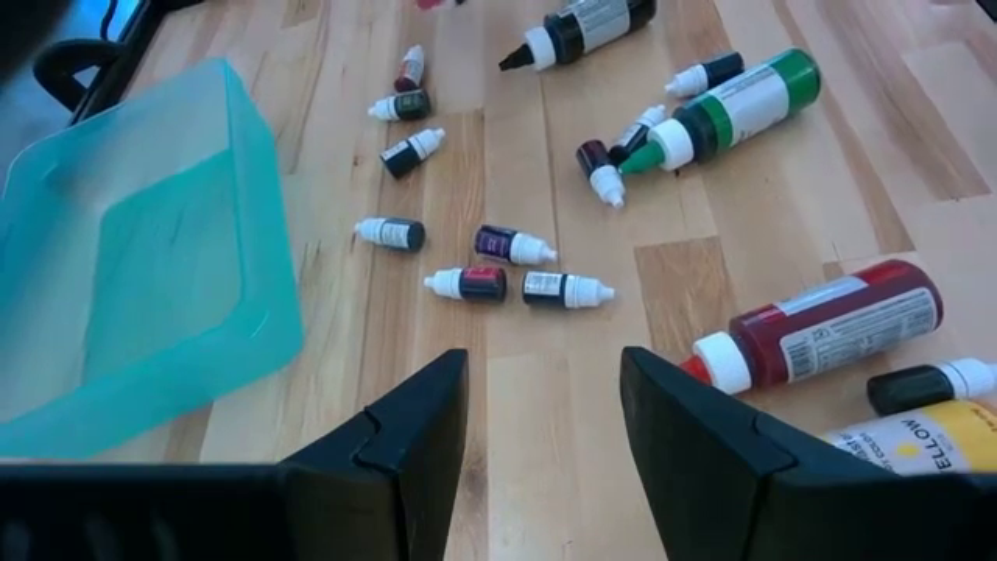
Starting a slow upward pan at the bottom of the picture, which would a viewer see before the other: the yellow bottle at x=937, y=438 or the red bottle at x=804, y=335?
The yellow bottle.
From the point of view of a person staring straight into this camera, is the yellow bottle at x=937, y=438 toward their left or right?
Left.
